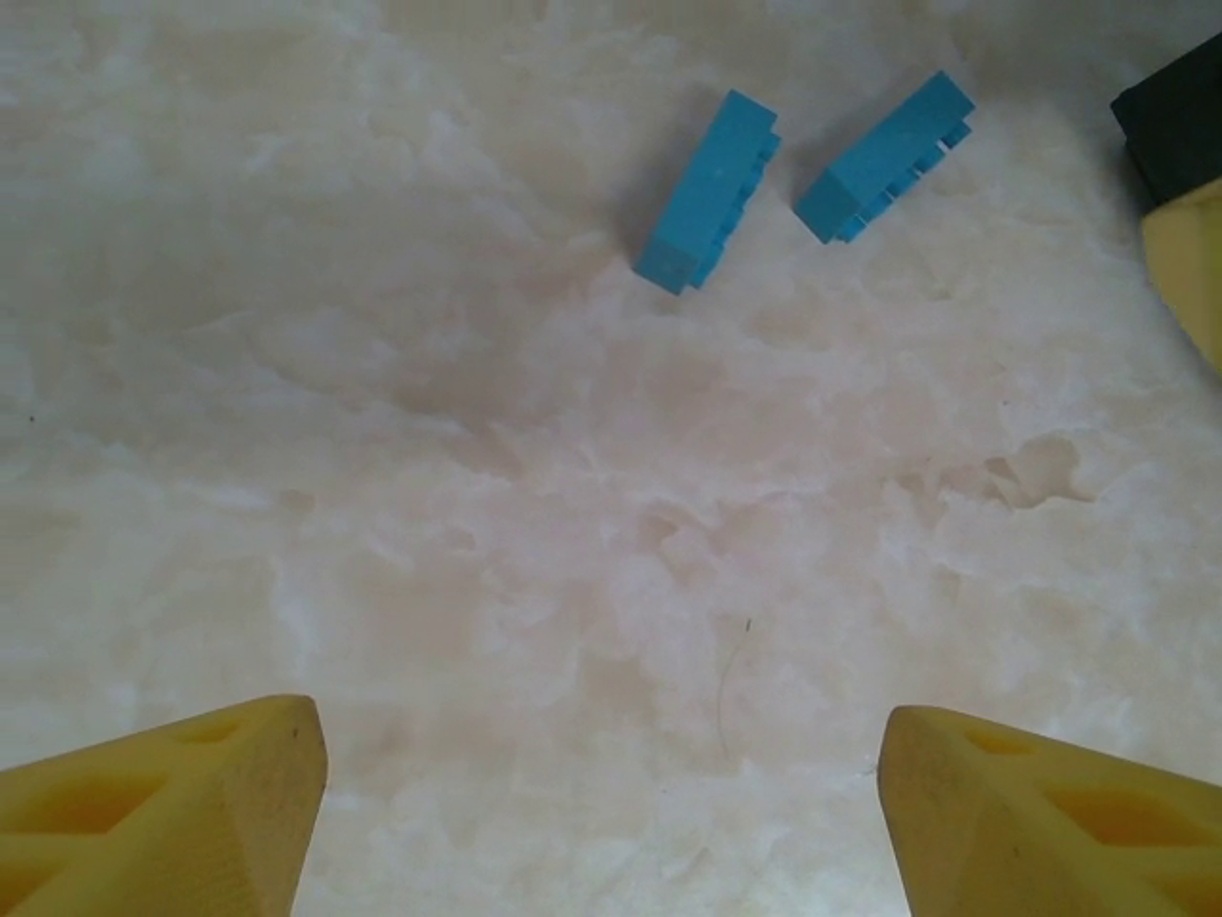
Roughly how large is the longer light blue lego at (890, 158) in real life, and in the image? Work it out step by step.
Physical size ≈ 7.0 cm
Opposite edges: (812, 228), (963, 94)
Apparent size = sqrt((963 - 812)^2 + (228 - 94)^2) = 202 px
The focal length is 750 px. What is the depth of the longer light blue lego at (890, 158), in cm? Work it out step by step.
Distance from the camera = focal length * physical size / apparent size = 750 * 7.0 / 202 = 26.0 cm
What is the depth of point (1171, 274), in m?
0.142
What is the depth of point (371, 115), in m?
0.272
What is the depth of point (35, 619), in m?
0.230
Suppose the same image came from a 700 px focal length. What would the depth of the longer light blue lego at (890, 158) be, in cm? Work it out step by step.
Distance from the camera = focal length * physical size / apparent size = 700 * 7.0 / 202 = 24.3 cm
